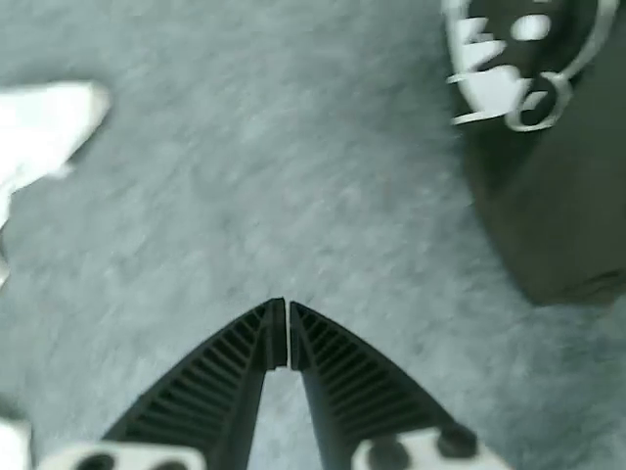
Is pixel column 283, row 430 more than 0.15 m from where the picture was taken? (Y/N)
Y
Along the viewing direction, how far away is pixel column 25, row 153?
0.234 m
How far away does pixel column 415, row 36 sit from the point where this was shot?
0.226 m
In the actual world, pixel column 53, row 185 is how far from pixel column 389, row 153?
0.203 m
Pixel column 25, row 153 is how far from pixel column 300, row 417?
0.208 m
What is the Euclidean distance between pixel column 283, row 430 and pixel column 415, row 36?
0.228 m
